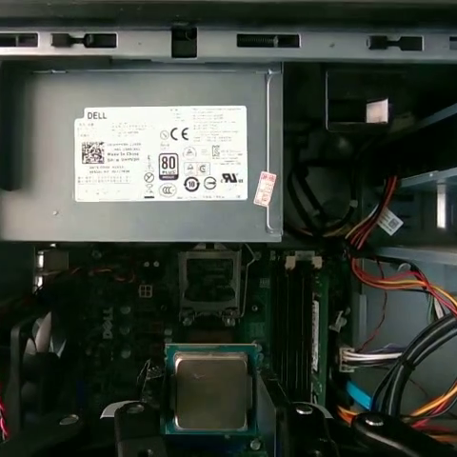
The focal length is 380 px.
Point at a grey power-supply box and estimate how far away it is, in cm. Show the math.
Position in the image: (134, 152)
Endpoints: (14, 152), (282, 152)
Apparent size = 282 - 14 = 268 px
Physical size ≈ 12.2 cm
Depth = focal length * physical size / apparent size = 380 * 12.2 / 268 = 17.3 cm
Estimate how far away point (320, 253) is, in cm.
31.0
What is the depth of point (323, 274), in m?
0.29
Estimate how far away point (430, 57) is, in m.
0.16
